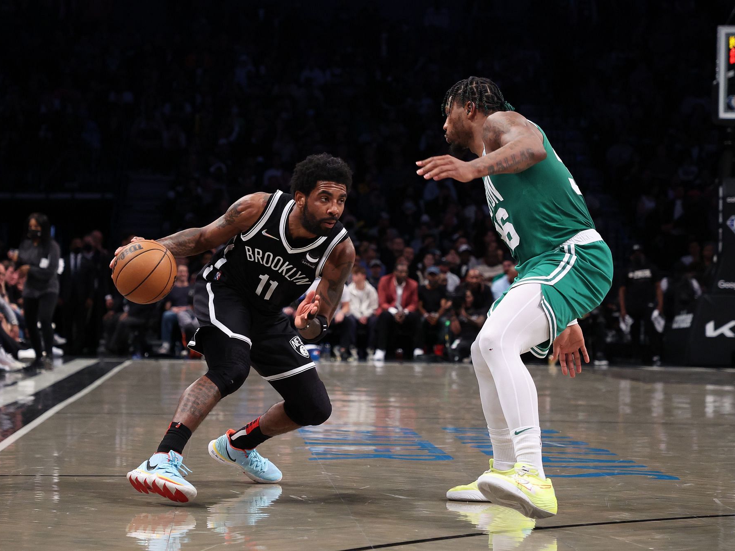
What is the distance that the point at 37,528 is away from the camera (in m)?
3.42

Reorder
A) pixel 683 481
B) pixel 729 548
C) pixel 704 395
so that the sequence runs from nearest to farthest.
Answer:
1. pixel 729 548
2. pixel 683 481
3. pixel 704 395

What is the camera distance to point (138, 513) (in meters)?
3.74

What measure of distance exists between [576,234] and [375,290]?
36.9 ft

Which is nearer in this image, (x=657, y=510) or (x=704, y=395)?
(x=657, y=510)

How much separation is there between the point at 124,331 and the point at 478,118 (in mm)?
11396

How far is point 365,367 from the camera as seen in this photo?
12782 millimetres

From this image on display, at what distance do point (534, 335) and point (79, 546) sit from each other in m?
1.92

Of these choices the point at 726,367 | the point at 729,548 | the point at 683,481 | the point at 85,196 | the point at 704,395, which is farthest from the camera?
the point at 85,196

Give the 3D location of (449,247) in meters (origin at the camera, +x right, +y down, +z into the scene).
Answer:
(1.51, -0.52, 17.38)

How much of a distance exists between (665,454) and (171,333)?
33.6 ft

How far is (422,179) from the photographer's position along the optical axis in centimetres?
2026

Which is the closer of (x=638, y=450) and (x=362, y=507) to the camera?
(x=362, y=507)

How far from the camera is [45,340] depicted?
37.6 feet

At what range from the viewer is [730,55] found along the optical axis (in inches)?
472

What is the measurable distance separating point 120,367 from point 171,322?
2.71 meters

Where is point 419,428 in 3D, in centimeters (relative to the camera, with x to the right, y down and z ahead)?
(37, 109, 671)

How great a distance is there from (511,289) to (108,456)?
2538 millimetres

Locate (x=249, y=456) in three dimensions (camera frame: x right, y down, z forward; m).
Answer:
(-0.56, 0.87, 4.54)

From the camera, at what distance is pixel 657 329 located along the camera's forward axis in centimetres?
1470

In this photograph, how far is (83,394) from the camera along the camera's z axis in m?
8.63

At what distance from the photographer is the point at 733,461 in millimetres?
5418

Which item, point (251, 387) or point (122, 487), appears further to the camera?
point (251, 387)
